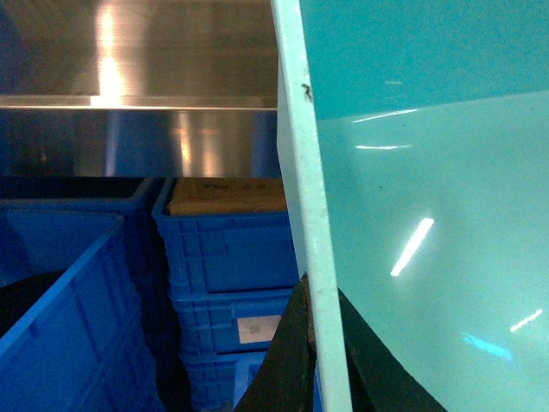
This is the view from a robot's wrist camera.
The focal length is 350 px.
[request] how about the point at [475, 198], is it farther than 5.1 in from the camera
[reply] yes
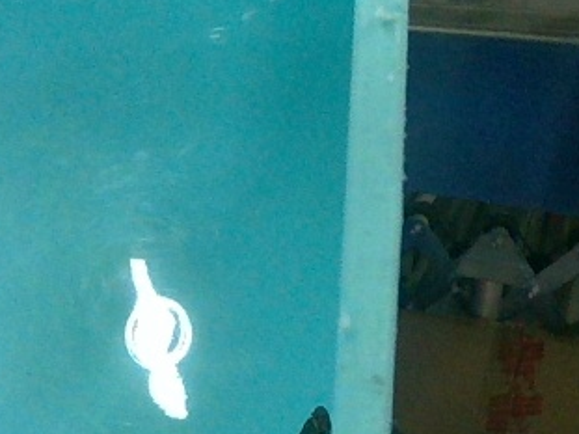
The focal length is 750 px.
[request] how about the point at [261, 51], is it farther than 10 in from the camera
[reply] no
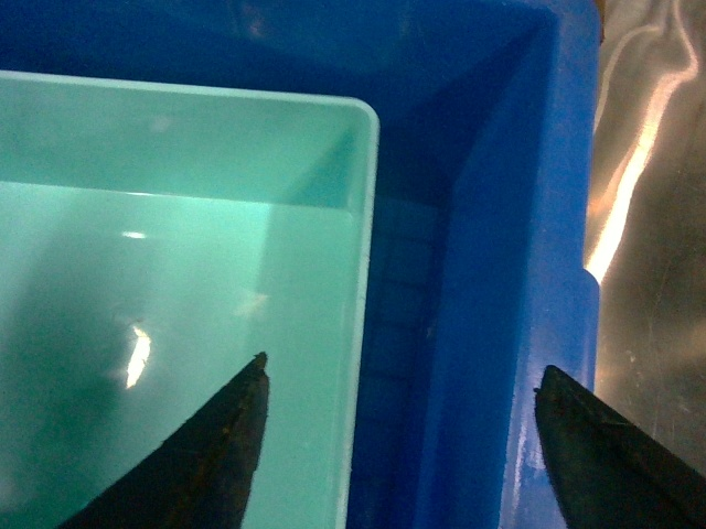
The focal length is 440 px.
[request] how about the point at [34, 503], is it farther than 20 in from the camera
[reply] no
